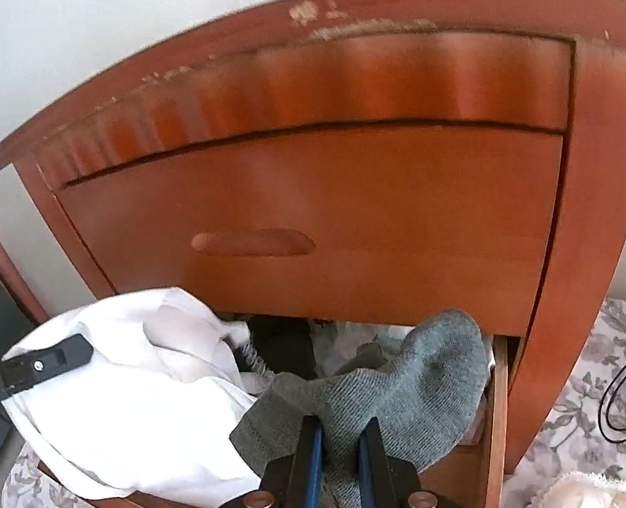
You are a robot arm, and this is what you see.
which one is more distant the spot at pixel x=129, y=376 or the spot at pixel x=141, y=285 The spot at pixel x=141, y=285.
Let me know the depth of the spot at pixel x=433, y=426. 115 mm.
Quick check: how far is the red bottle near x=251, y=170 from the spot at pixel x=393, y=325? Not in frame.
Which is nearer to us in this shot, the spot at pixel x=269, y=500 or the red-brown nightstand near x=359, y=199? The spot at pixel x=269, y=500.
Find the grey knit garment and give the pixel. x=407, y=385
Where in the image can you see a white garment? x=155, y=385
